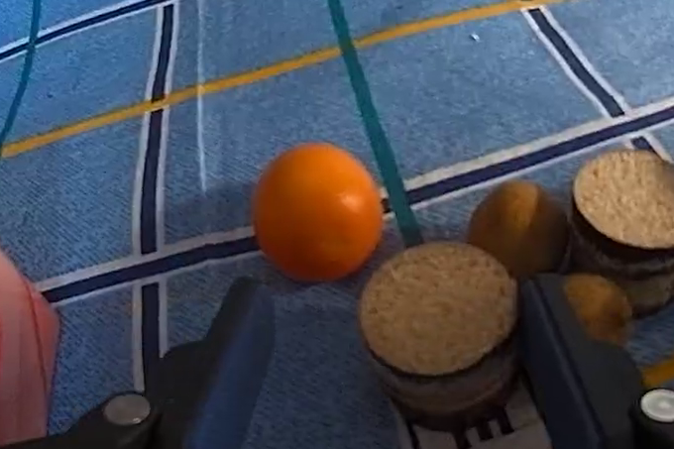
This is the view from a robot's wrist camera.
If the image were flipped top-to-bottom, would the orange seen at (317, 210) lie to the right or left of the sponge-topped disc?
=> left
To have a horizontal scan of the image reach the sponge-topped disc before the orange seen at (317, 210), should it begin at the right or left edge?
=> right
